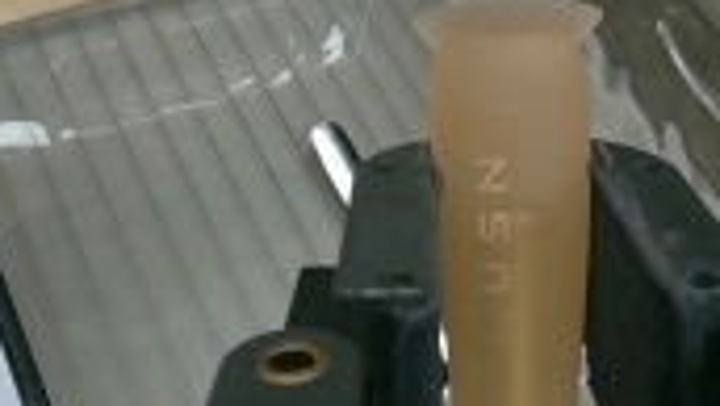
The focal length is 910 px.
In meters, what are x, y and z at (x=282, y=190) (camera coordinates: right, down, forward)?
(-0.020, -0.004, 0.241)

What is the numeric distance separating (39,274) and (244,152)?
59 millimetres

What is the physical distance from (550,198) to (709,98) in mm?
136

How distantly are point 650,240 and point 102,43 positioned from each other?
0.210 meters

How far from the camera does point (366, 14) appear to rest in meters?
0.279

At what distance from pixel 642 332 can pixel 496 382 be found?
1.4 centimetres

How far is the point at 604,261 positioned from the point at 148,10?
21.0 cm

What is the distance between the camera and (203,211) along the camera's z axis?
0.234 metres

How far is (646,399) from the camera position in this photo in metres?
0.075

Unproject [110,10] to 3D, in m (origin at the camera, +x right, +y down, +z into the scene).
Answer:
(-0.070, -0.055, 0.263)

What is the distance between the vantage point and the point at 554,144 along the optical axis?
0.080m

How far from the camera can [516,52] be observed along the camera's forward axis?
0.260 ft

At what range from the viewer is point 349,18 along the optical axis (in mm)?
277

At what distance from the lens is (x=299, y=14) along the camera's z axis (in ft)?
0.903

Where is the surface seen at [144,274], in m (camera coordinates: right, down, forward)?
(-0.051, 0.017, 0.223)

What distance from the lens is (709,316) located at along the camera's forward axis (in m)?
0.069

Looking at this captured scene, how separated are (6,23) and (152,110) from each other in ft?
0.156

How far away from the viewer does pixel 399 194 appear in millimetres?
84
